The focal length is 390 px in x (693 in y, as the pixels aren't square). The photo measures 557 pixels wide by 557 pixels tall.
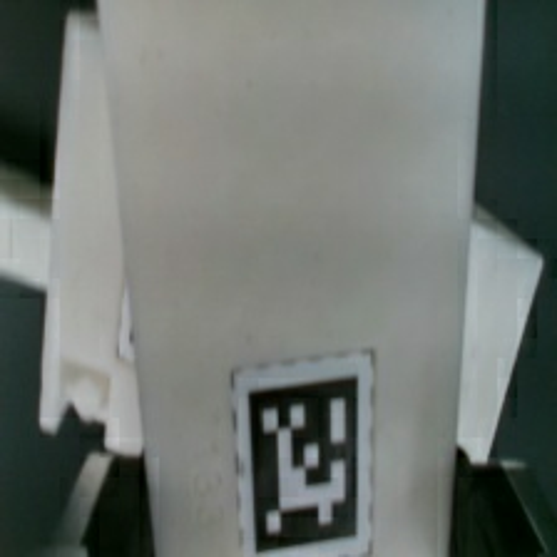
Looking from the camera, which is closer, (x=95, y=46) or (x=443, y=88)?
(x=443, y=88)

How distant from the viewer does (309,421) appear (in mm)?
75

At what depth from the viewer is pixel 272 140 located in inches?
2.61

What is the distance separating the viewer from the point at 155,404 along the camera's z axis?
2.83 inches

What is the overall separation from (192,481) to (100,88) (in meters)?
0.06

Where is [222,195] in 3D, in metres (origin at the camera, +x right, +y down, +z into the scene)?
(-0.010, -0.008, 0.067)

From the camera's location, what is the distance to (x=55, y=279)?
3.96 inches

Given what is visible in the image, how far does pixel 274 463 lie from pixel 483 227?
6.5 centimetres

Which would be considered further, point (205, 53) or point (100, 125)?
point (100, 125)

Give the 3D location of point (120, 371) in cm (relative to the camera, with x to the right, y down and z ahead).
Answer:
(-4.3, 1.5, 10.5)

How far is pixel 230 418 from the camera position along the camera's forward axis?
0.07 meters

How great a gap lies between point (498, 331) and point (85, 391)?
0.11m

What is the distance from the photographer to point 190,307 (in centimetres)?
7.0

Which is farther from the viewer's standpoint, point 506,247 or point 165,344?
point 506,247

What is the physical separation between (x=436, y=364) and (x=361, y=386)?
0.01 metres

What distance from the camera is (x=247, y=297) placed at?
0.07 m

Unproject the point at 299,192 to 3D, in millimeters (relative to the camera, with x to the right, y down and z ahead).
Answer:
(3, -8, 68)

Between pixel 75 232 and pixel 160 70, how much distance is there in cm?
5.0

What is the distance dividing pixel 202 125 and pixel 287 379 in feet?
0.10

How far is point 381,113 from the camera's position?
0.07m

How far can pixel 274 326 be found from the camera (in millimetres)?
71
